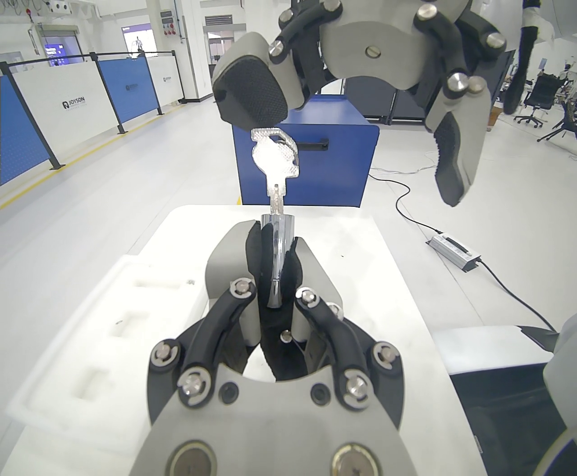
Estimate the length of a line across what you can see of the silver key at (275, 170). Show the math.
True span ≈ 4.9 cm
Edge pixels: (273, 128), (278, 213)
Apparent span = √((278 - 273)² + (213 - 128)²) = 85 px
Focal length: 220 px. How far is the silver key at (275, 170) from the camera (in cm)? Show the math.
Distance from the camera = focal length × true span / apparent span = 220 × 4.9 / 85 = 12.7 cm
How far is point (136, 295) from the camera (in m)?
0.38
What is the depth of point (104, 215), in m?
1.73
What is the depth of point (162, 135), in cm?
349.4
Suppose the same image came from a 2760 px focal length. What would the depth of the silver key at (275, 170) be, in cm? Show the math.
Distance from the camera = focal length × true span / apparent span = 2760 × 4.9 / 85 = 159.1 cm
